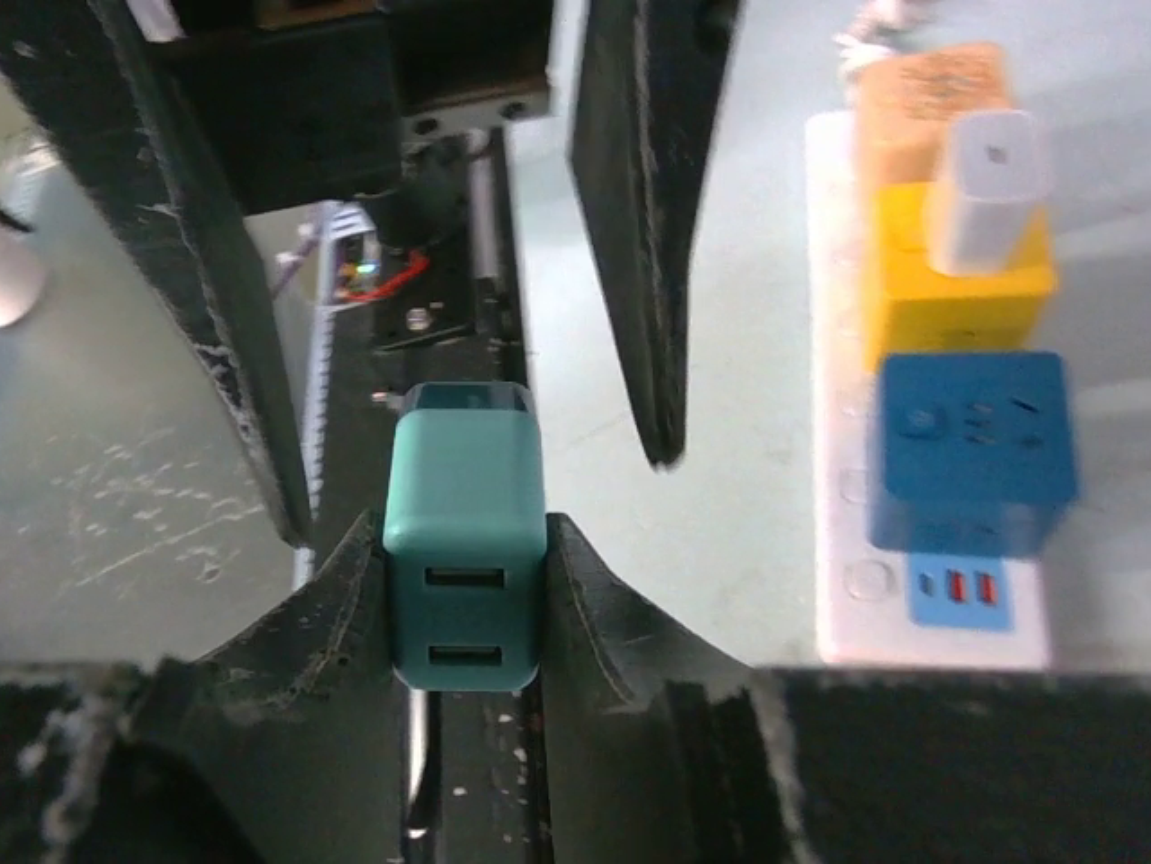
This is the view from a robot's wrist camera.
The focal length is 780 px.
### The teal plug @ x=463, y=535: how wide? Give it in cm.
2.5 cm

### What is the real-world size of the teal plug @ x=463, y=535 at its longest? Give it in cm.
5.3 cm

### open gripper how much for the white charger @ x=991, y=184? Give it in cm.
3.7 cm

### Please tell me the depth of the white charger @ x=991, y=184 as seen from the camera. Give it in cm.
26.2 cm

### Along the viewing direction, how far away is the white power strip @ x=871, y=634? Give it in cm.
30.3 cm

